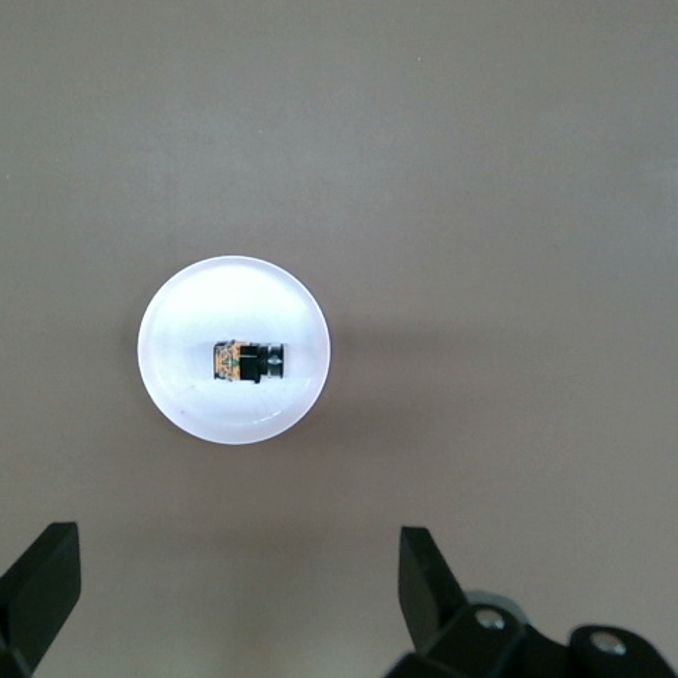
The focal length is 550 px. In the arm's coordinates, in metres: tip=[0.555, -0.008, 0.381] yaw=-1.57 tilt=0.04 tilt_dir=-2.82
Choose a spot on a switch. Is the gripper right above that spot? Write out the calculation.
Switch: pixel (246, 363)
Where the gripper would land: (261, 346)
Error right in the image ≈ -0.014 m
Error up in the image ≈ -0.015 m
Image right, in the arm's axes = (cos(yaw), sin(yaw)) = (cos(-1.57), sin(-1.57)) = (0.001, -1.000)
Image up, in the arm's axes = (-sin(yaw), cos(yaw)) = (1.000, 0.001)
Move = error right × image right + error up × image up = -0.014 × (0.001, -1.000) + (-0.015) × (1.000, 0.001) = (-0.015, 0.014) m
New position = tip + move = (0.555, -0.008) + (-0.015, 0.014) = (0.540, 0.006) m
Distance to move = √((-0.015)² + 0.014²) = 0.021 m
Lined up (within 0.02 m)? 0.021 ≥ 0.02, so no
